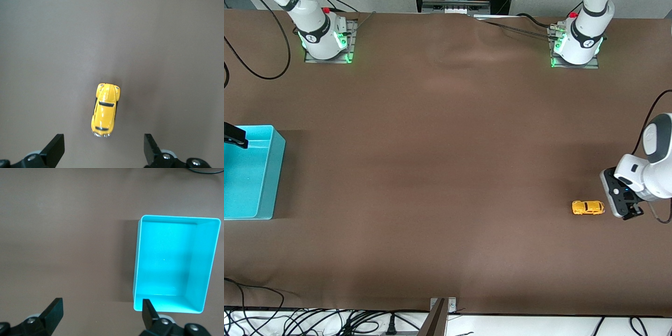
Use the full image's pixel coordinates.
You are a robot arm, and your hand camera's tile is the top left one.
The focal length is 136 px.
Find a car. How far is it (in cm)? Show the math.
Pixel: (104, 109)
Endpoints: (100, 136), (109, 83)
Size in the image = sqrt((109 - 100)^2 + (136 - 83)^2) = 54 px
Actual size ≈ 10.8 cm
Distance from the camera = focal length * actual size / size in the image = 136 * 10.8 / 54 = 27.2 cm
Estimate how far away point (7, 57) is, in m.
0.27
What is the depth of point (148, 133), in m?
0.30
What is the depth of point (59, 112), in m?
0.29
